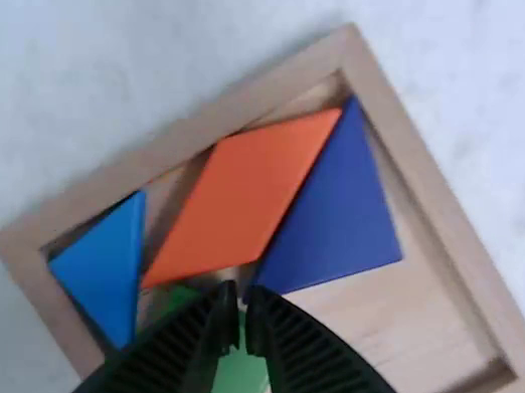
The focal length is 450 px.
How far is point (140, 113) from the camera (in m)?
0.13
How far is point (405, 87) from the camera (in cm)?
12.9
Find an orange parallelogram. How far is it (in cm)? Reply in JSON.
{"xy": [249, 197], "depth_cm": 13.0}
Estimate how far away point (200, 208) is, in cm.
13.0
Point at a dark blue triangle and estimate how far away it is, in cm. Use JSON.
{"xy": [334, 216], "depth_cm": 13.0}
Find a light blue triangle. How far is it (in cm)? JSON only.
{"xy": [109, 266], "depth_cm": 13.2}
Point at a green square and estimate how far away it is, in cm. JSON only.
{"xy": [234, 388], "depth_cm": 13.5}
